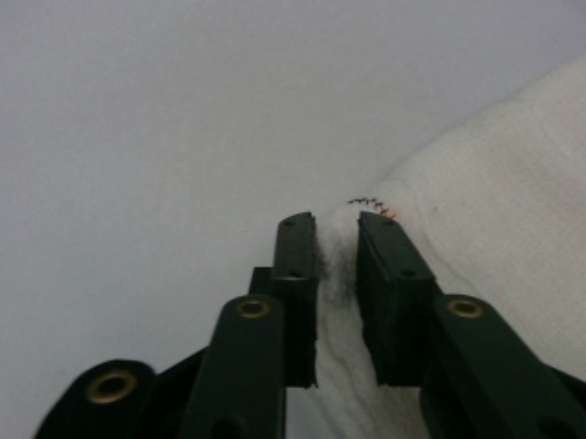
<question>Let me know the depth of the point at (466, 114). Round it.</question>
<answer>approx. 6 inches</answer>
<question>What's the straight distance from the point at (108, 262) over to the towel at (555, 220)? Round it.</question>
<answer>approx. 5 inches</answer>
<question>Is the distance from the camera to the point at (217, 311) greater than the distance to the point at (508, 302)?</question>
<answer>yes</answer>
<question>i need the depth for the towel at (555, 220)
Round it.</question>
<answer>approx. 4 inches</answer>
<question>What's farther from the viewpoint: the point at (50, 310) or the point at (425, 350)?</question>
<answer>the point at (50, 310)</answer>
